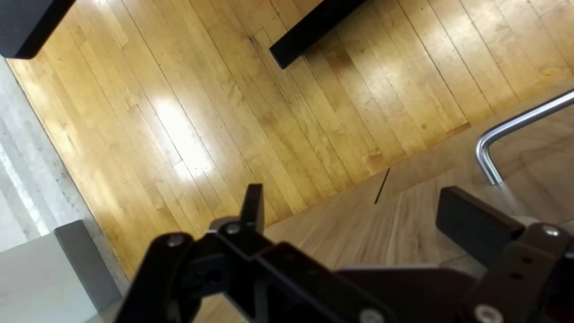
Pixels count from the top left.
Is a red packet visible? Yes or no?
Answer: no
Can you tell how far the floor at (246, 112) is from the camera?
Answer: 121 centimeters
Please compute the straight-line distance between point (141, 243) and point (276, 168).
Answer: 79 centimeters
